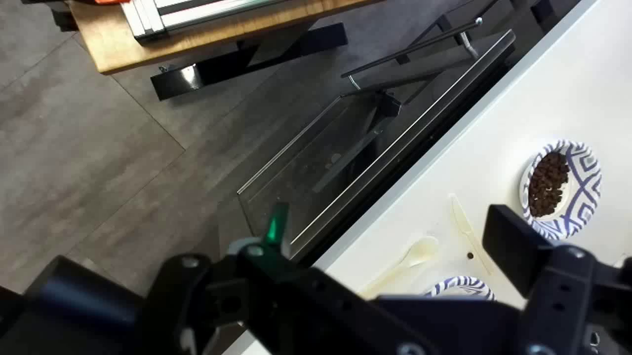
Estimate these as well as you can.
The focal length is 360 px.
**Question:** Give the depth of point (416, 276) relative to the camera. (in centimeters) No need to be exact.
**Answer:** 51 cm, roughly.

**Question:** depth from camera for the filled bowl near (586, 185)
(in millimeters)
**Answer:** Somewhere near 558 mm.

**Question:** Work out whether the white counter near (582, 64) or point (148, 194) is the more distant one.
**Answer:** point (148, 194)

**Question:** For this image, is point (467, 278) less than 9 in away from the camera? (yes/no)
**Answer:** no

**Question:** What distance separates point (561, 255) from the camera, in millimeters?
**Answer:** The depth is 113 mm.

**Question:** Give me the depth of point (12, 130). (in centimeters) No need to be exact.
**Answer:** Its depth is about 110 cm.

